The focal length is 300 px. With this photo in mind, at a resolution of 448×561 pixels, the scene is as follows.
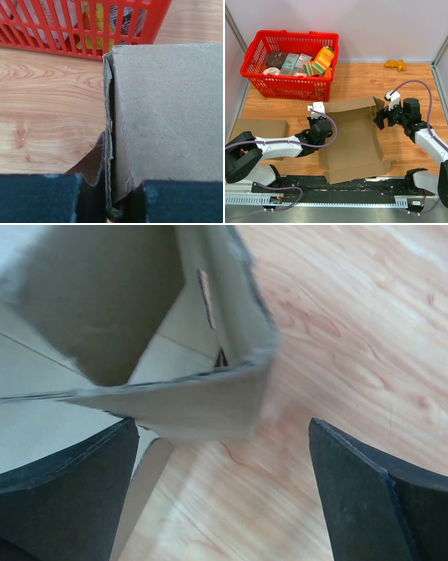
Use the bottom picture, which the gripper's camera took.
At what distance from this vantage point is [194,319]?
9.75 inches

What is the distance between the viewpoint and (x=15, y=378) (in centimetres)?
25.8

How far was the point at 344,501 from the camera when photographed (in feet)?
0.330

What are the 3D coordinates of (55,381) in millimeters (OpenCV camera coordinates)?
(-143, -10, 255)

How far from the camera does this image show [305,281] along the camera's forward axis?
249 mm

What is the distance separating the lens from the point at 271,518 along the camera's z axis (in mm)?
227

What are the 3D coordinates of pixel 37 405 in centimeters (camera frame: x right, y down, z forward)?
(-15.8, 1.0, 25.3)

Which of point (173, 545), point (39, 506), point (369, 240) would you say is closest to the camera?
point (39, 506)

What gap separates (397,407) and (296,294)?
11.9cm

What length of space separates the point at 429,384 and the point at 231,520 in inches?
7.21

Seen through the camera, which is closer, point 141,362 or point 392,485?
point 392,485

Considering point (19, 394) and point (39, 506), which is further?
point (19, 394)

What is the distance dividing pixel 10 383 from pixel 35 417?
1.55 inches

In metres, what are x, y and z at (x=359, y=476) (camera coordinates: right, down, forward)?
(0.040, 0.024, 0.088)

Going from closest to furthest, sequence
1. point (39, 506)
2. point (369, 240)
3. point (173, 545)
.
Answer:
point (39, 506) → point (173, 545) → point (369, 240)

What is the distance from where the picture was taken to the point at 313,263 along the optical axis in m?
0.251

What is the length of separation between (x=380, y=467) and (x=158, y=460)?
184 mm

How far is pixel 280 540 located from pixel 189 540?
0.224ft

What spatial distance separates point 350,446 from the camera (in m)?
0.105

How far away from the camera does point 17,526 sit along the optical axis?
0.204 feet

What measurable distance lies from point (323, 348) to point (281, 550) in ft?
0.515

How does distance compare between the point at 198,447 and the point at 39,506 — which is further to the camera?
the point at 198,447

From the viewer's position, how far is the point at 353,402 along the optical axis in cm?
23.3
